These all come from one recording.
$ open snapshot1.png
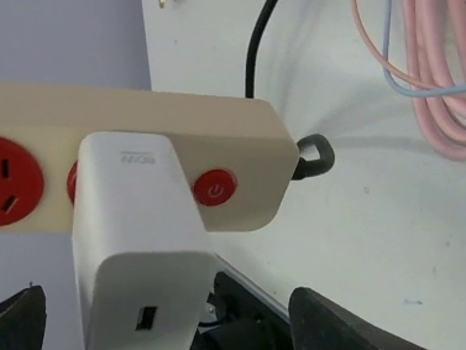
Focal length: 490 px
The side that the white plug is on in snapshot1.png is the left.
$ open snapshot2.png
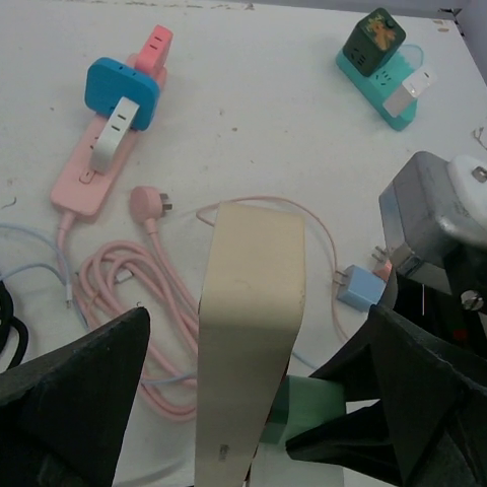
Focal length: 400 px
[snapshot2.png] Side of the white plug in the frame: left.
